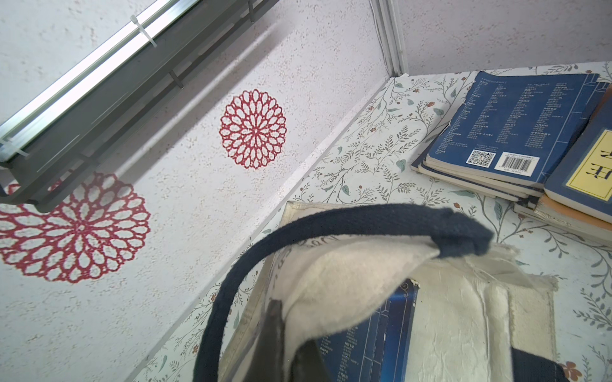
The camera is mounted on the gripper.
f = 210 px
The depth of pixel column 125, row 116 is 29 cm.
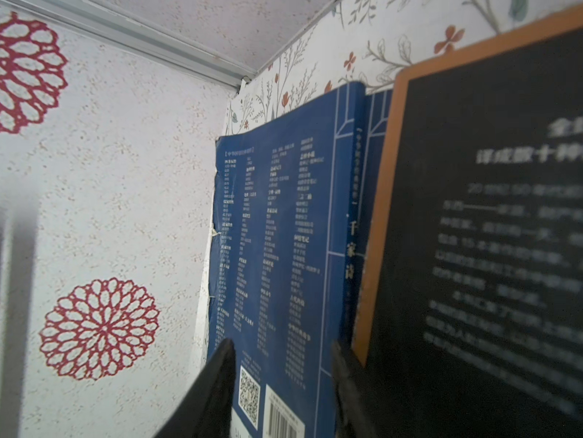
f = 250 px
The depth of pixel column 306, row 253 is 12 cm.
